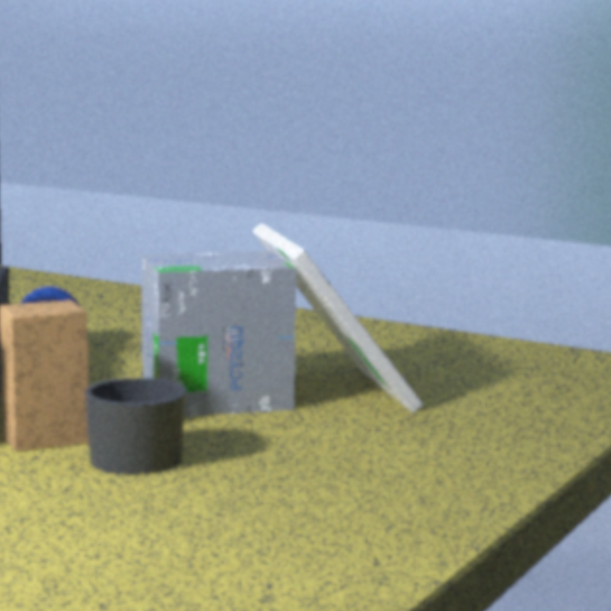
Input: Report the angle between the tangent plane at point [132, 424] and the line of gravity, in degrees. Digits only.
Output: 3
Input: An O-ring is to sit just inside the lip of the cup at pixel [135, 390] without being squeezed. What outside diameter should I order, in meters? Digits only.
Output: 0.045
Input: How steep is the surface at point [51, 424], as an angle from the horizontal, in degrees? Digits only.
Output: 90
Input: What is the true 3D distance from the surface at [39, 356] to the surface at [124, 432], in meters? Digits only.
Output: 0.066
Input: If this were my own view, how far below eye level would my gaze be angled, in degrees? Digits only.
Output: 12
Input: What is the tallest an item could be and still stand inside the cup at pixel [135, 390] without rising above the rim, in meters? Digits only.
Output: 0.034
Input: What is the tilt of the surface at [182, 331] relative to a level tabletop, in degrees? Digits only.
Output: 90
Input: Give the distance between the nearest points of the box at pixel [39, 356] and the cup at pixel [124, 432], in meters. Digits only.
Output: 0.012
